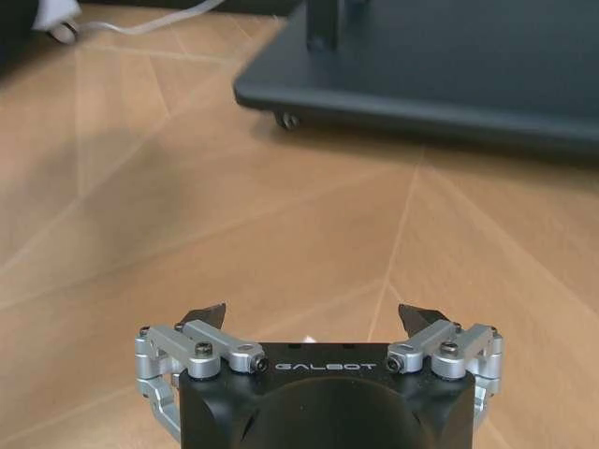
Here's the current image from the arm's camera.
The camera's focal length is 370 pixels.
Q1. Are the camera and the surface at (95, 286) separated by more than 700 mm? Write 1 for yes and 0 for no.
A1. 0

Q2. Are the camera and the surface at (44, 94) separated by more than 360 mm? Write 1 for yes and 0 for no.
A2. 1

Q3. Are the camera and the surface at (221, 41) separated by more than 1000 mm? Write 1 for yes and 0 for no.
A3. 0

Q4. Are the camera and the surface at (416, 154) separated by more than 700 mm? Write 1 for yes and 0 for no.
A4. 0

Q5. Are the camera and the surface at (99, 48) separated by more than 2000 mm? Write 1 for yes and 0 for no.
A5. 0

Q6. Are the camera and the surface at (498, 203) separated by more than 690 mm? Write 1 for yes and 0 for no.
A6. 0

